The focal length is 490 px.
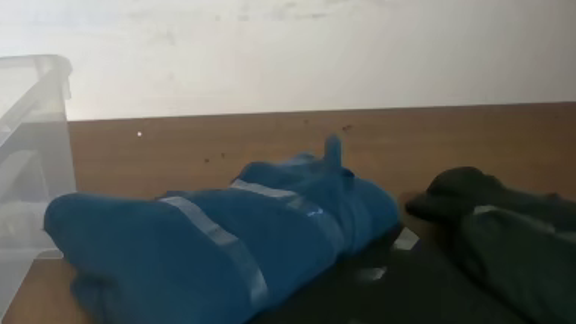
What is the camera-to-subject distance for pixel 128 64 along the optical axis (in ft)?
1.898

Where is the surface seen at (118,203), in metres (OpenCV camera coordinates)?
(-0.099, 0.024, 0.275)

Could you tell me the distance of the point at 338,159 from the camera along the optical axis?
1.192ft

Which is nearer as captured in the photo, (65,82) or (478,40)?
(65,82)

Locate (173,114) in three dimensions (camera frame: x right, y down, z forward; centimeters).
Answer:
(-14.6, -6.0, 61.5)

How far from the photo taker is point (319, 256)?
288mm

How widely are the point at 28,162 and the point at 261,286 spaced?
0.183 meters

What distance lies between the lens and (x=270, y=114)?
0.616 meters

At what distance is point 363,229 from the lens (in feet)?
1.026

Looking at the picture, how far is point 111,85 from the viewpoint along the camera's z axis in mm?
589

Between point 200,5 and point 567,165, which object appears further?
point 200,5

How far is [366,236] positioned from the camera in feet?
1.027

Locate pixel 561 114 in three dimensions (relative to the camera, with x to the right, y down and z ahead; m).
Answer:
(0.307, -0.052, 0.618)

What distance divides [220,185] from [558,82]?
427 mm

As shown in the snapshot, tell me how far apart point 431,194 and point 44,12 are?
45.8cm

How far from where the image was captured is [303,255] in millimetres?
283

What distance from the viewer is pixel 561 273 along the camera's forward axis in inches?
11.56

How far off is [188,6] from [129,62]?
0.323 feet

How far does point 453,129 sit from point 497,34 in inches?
4.67

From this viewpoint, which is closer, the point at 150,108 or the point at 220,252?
the point at 220,252

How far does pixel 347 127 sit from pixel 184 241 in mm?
353

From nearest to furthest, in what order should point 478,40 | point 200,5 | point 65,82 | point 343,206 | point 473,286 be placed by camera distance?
point 473,286
point 343,206
point 65,82
point 200,5
point 478,40

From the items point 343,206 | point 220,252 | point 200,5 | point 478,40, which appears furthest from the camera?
point 478,40
